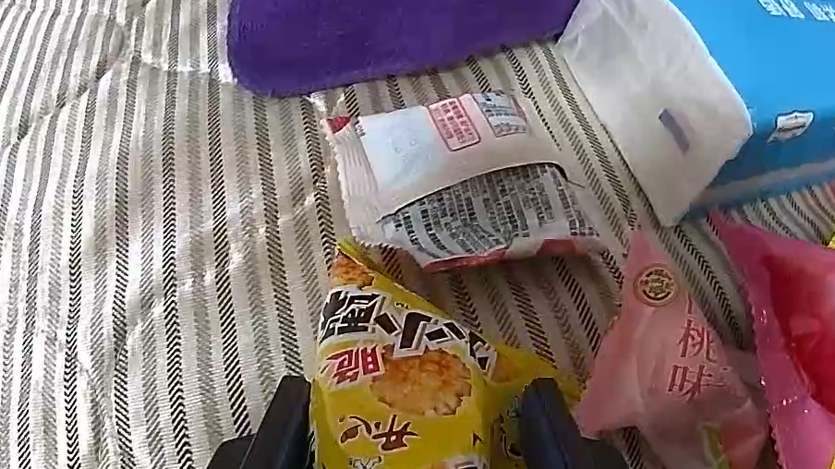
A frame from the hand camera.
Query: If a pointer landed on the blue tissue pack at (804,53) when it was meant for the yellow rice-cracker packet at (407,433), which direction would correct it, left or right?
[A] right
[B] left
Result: B
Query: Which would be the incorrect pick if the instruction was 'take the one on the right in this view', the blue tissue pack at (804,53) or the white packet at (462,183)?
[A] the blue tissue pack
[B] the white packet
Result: B
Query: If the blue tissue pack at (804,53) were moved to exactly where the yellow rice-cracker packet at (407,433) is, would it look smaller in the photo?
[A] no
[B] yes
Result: A
